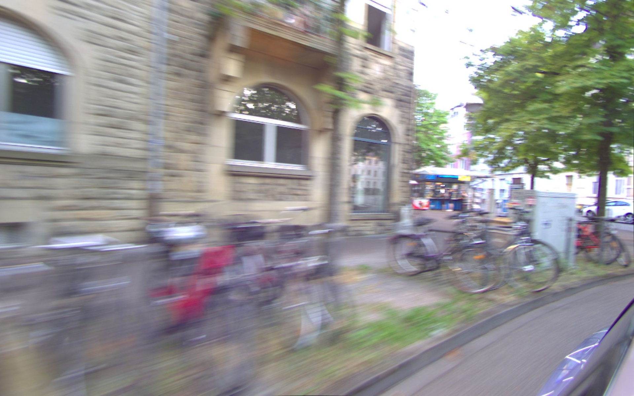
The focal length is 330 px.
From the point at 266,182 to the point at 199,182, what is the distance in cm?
157

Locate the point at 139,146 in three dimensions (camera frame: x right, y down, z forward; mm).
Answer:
(-3340, -890, 6330)

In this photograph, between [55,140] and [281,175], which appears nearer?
[55,140]

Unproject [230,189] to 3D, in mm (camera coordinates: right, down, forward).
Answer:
(-1851, -98, 7356)

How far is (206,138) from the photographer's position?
705cm

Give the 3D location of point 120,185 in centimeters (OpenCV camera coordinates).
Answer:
(-352, -15, 599)

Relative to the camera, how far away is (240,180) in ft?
24.5

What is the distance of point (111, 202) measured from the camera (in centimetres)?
591

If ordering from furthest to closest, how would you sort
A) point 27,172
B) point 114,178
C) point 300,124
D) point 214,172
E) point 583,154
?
1. point 583,154
2. point 300,124
3. point 214,172
4. point 114,178
5. point 27,172

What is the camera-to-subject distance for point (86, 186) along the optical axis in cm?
566

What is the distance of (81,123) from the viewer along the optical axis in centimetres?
562

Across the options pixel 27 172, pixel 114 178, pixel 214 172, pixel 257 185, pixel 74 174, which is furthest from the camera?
pixel 257 185

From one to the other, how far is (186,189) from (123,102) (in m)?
1.94

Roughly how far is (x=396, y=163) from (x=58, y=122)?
331 inches

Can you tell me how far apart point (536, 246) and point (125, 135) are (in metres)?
7.25

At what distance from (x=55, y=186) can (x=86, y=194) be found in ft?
1.44

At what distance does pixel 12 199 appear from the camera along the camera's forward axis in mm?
5032

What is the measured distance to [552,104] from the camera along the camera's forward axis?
964 centimetres

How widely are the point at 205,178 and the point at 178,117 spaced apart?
1315 millimetres

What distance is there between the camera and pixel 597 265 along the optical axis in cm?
672

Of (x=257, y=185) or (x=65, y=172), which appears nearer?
(x=65, y=172)

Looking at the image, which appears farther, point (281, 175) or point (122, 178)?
point (281, 175)

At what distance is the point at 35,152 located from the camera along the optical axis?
5.14 meters
